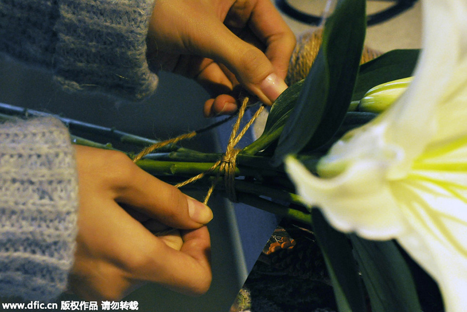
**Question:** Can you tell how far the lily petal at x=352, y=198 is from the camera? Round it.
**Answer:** 8 inches

